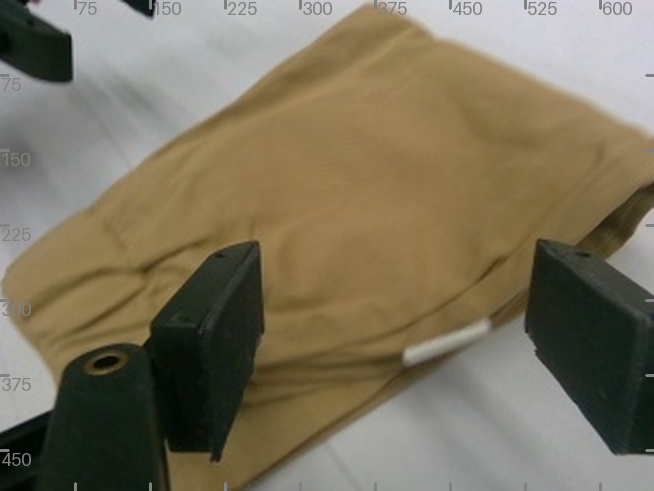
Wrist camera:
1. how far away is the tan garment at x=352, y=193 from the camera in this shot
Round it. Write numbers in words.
eight inches
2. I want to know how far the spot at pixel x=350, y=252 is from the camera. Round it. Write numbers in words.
seven inches
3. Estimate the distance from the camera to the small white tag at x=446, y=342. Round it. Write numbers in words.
six inches
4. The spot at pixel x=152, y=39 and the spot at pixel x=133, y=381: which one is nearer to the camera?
the spot at pixel x=133, y=381
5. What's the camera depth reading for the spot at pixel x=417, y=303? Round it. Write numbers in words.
six inches
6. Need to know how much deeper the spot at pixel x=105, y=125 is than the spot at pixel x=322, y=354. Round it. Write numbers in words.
five inches
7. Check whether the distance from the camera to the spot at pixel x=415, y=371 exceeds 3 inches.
yes
